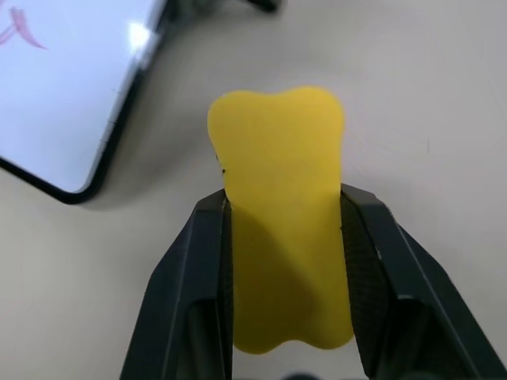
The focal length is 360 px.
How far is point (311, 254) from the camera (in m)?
0.089
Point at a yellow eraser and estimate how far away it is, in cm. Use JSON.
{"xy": [276, 141], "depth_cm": 9.3}
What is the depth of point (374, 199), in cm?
8.5
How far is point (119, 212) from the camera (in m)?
0.147
